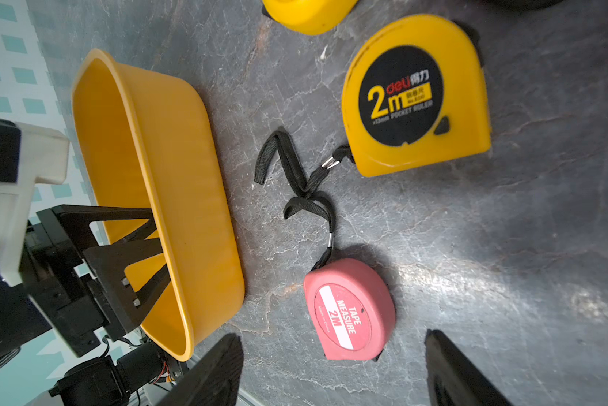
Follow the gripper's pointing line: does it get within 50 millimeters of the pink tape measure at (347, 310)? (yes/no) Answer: yes
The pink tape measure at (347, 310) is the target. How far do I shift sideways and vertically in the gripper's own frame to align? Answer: right: 0.4 inches; down: 1.2 inches
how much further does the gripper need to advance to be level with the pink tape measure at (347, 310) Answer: 1.9 inches
